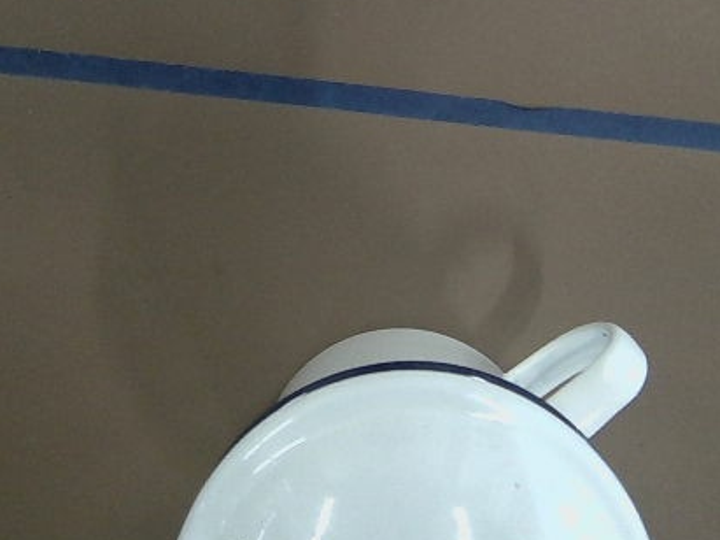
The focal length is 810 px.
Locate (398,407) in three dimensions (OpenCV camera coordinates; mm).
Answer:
(8, 29, 173)

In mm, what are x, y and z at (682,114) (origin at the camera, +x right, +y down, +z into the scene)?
(112, -54, 281)

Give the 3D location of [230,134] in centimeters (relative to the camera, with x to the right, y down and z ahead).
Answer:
(-4.6, -4.8, 28.6)

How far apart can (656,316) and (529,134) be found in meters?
0.078

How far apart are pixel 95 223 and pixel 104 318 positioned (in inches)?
1.34

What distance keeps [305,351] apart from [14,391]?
0.107 m

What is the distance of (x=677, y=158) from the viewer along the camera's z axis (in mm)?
283

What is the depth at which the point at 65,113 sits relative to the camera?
0.941 feet

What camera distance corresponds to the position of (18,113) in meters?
0.287

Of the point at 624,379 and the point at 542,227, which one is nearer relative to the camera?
the point at 624,379

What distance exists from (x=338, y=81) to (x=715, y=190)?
13.7cm

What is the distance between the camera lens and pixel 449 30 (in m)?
0.280

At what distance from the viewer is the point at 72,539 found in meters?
0.302

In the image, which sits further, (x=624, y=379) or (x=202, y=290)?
(x=202, y=290)

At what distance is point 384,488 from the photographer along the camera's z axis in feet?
0.563

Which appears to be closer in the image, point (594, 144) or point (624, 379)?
point (624, 379)

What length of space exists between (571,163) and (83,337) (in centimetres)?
18.5

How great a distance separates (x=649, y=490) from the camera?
0.295m

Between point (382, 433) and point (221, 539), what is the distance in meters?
0.042

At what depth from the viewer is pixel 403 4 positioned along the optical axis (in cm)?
28.0

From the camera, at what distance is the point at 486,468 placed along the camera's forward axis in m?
0.172
